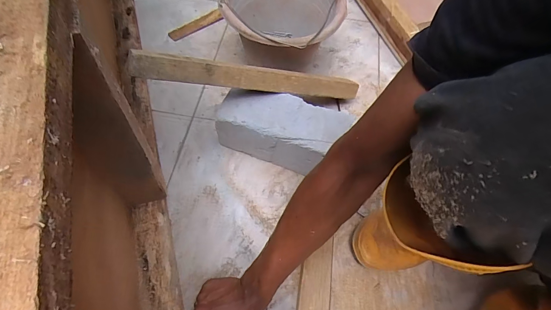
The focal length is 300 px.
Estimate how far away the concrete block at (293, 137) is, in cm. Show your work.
Edge pixels: (217, 109), (331, 145)
Actual size ≈ 22.9 cm
Apparent size = √((331 − 217)² + (145 − 109)²) = 120 px
Depth = focal length × actual size ÷ apparent size = 300 × 22.9 ÷ 120 = 57.2 cm
